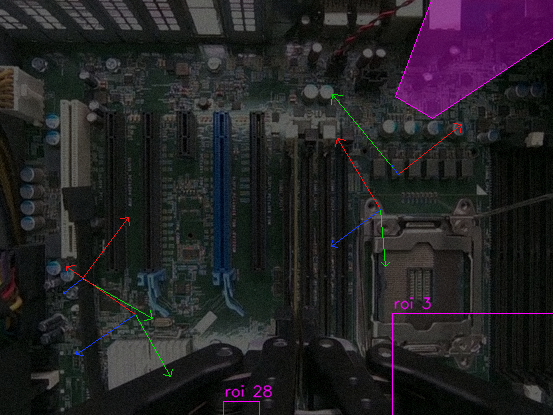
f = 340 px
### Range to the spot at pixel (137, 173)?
197mm

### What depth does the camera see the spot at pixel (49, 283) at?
183mm

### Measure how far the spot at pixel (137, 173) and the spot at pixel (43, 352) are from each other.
116mm

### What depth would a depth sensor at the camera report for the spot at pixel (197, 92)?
198mm

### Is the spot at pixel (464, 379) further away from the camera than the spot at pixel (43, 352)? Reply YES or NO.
NO

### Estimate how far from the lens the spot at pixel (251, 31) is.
184mm

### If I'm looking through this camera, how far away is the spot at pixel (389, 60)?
201mm

